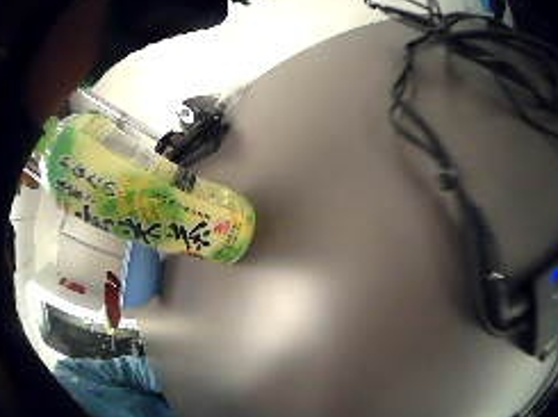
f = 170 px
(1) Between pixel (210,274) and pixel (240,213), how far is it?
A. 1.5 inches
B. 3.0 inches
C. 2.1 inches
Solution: B.
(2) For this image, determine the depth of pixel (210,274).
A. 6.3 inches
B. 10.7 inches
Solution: A.
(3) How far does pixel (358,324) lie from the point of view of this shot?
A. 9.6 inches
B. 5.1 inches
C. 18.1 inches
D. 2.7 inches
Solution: D.
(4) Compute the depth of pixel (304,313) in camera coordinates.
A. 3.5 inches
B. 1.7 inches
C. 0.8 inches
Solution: A.
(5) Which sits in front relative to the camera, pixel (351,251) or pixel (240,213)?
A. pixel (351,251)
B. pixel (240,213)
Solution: A.
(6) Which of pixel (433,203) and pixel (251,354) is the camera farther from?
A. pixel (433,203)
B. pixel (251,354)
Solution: B.
